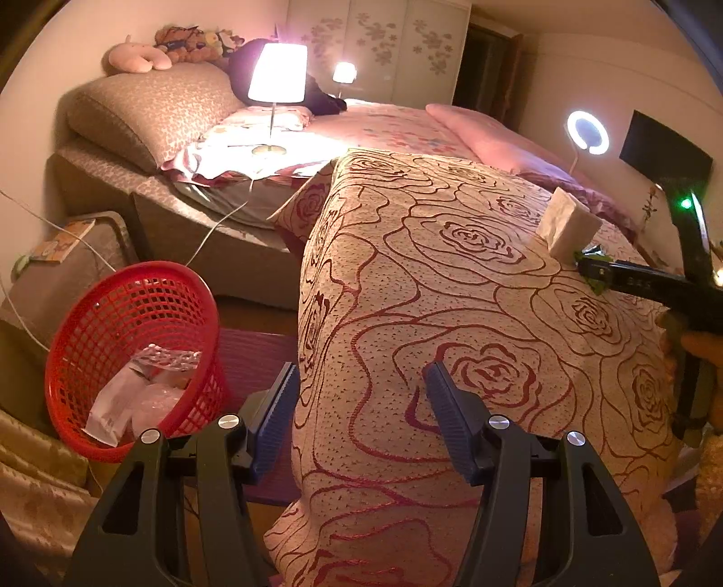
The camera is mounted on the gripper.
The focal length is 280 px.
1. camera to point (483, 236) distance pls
~9 in
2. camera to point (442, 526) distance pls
~3 in
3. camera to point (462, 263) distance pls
~8 in
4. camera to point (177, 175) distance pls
~24 in
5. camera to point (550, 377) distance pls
~5 in
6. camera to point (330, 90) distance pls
~107 in
